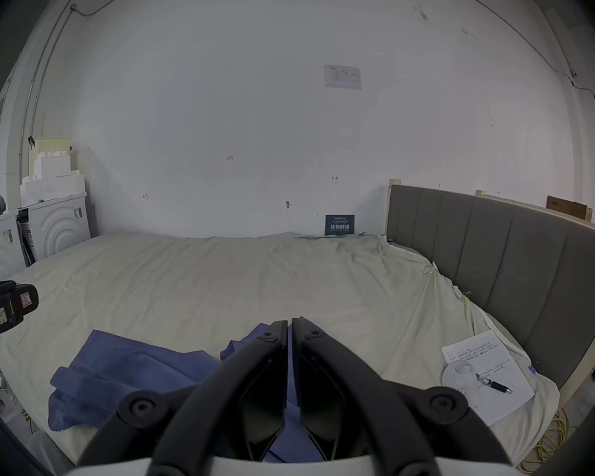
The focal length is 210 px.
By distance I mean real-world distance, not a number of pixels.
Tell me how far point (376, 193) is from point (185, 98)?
1.334 m

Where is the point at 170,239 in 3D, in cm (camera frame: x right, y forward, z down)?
(-74.3, 106.7, 1.4)

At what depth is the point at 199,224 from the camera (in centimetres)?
121.1

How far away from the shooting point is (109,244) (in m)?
0.918

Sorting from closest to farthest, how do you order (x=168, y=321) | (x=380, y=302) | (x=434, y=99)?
(x=168, y=321) < (x=380, y=302) < (x=434, y=99)

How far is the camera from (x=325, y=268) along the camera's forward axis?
0.741 metres

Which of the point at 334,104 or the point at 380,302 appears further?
the point at 334,104

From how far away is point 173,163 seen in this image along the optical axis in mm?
1102

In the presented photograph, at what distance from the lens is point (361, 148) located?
1.102 metres

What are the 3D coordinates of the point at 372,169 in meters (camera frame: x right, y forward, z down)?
(0.448, 1.136, -0.402)

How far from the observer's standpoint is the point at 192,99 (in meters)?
0.988

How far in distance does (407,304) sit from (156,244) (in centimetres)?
117.2

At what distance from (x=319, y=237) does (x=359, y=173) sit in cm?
45.0

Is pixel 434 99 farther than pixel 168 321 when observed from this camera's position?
Yes

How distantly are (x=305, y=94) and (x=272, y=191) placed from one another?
606 millimetres

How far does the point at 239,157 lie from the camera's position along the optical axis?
110.9 cm

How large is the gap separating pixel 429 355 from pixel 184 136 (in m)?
1.488

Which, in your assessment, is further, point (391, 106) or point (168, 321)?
point (391, 106)

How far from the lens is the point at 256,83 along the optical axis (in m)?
0.979

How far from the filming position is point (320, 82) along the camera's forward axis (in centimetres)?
98.4

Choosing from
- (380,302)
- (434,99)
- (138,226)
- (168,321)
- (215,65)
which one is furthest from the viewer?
(138,226)

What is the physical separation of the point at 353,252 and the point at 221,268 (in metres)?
0.546

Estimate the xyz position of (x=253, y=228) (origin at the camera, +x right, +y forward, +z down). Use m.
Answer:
(-0.266, 1.224, -0.055)
